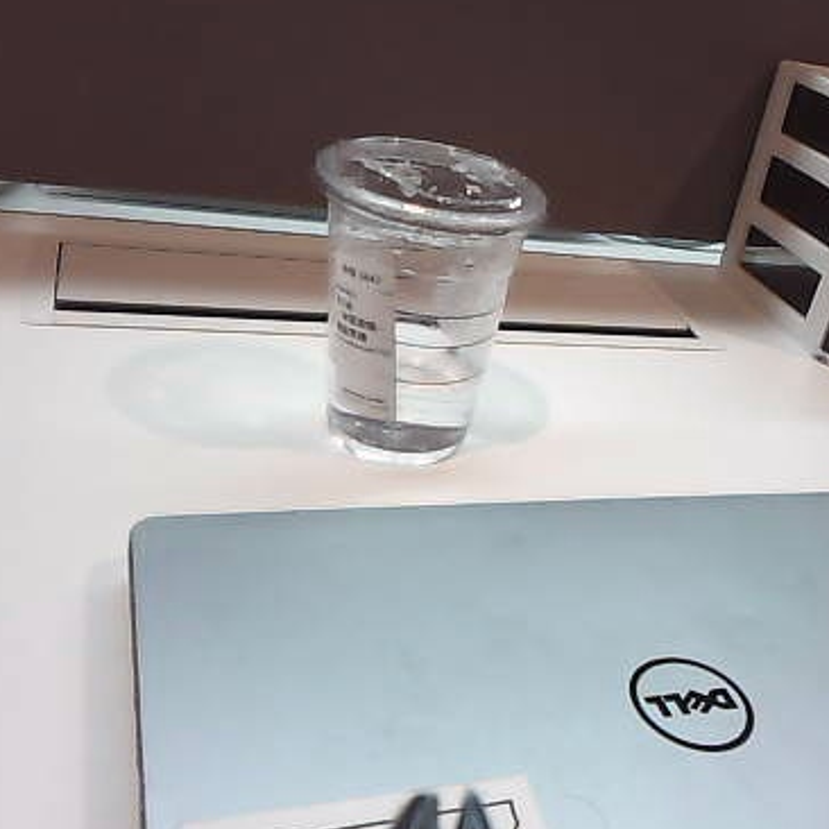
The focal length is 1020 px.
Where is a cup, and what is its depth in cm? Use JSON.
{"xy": [429, 218], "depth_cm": 38.9}
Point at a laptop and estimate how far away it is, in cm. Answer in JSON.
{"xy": [796, 748], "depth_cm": 31.5}
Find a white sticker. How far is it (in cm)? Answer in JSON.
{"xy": [363, 275], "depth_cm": 40.7}
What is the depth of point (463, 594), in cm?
34.7
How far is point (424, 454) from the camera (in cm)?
45.5
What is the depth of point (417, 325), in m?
0.416
